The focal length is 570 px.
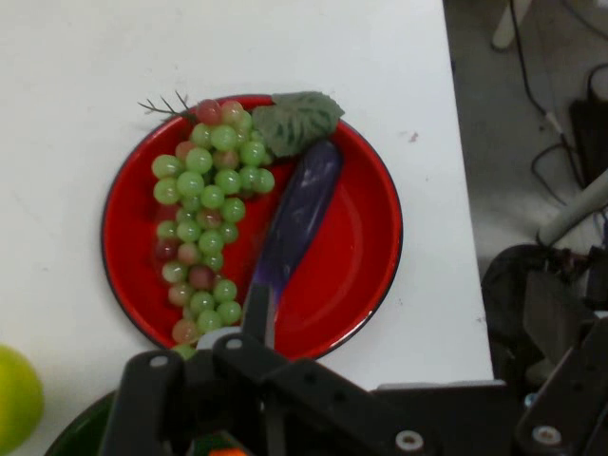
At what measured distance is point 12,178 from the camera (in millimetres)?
502

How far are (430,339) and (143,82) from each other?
1.137 feet

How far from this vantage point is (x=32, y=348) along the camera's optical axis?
450mm

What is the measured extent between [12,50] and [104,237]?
0.239 meters

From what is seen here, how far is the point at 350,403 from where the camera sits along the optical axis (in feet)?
0.344

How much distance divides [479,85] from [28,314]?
111.9cm

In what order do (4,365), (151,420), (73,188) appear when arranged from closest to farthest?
1. (151,420)
2. (4,365)
3. (73,188)

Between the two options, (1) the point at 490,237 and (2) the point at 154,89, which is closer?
(2) the point at 154,89

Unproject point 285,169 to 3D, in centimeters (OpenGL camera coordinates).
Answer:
(-1.7, 5.0, -50.0)

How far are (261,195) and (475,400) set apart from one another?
388mm

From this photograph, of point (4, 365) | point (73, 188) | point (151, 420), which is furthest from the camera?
point (73, 188)

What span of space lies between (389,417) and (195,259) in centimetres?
34.9

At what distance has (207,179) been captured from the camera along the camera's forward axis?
44.0cm

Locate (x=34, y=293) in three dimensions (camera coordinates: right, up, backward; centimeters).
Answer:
(-21.7, -5.3, -46.6)

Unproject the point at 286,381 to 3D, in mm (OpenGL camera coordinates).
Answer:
(-4, -30, -113)

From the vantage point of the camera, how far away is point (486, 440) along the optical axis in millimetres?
103

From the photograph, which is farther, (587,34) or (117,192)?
(587,34)

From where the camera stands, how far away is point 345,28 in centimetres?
57.1

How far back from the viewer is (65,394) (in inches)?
17.25

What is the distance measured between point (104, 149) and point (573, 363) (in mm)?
470

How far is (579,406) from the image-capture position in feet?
0.332

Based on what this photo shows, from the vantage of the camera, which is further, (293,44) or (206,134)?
(293,44)

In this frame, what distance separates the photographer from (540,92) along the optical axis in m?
1.300
